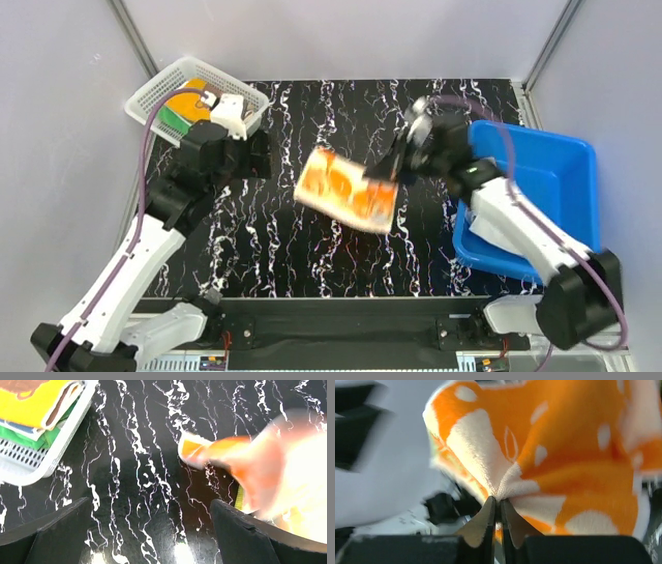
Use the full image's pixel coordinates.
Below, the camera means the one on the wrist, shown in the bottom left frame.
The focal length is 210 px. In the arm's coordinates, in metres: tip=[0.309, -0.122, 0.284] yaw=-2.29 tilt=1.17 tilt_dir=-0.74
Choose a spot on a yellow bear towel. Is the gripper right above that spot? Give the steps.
Yellow bear towel: at (22, 389)
Spot straight below the gripper: (142, 530)
Offset right in the picture ~ -0.236 m
Offset up in the picture ~ 0.249 m
Picture right, in the arm's axes = (cos(yaw), sin(yaw)) = (cos(-2.29), sin(-2.29)) = (-0.659, -0.752)
Picture up, in the arm's axes = (-sin(yaw), cos(yaw)) = (0.752, -0.659)
Move = offset right * picture right + offset up * picture up = -0.236 * (-0.659, -0.752) + 0.249 * (0.752, -0.659) = (0.343, 0.013) m
New position = tip + move = (0.309, -0.122) + (0.343, 0.013) = (0.652, -0.109) m
Distance to move = sqrt(0.343**2 + 0.013**2) = 0.343 m
Lined up (within 0.02 m)? 0.343 >= 0.02, so no
